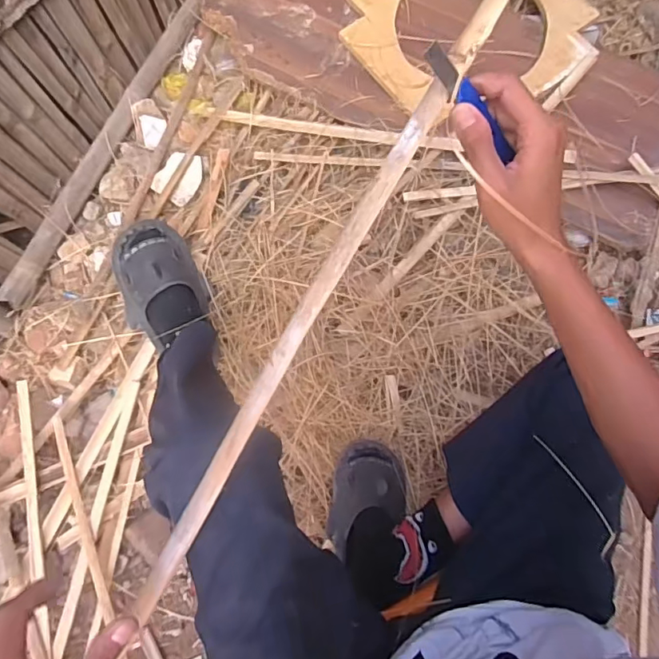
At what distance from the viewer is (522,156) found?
365mm

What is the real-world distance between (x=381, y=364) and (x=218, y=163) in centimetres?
51.3

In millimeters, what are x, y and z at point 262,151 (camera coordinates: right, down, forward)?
(-134, -360, 1018)

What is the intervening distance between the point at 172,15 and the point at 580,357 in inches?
45.37

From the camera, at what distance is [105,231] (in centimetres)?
101.6

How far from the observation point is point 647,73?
3.336 ft

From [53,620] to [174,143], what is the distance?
2.881ft

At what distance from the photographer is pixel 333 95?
1.06 metres

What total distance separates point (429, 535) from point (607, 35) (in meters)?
1.14

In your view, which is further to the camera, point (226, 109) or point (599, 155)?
point (226, 109)

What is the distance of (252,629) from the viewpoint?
0.46m

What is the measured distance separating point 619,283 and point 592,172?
0.744 ft

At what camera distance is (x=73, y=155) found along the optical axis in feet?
3.31

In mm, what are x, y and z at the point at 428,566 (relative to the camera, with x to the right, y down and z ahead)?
(137, 323, 704)

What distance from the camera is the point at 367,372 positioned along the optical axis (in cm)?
92.5

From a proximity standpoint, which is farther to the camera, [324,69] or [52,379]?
[324,69]

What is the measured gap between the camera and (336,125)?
1.04 meters

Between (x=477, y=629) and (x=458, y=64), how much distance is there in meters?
0.53

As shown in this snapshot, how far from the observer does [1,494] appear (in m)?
0.88

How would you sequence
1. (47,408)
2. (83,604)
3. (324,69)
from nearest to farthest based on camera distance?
(83,604) < (47,408) < (324,69)

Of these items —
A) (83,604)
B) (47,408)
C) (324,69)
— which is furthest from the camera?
(324,69)

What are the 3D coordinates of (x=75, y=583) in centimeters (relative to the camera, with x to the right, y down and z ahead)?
(-39.6, 39.7, 83.3)

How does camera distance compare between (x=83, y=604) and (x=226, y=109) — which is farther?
(x=226, y=109)
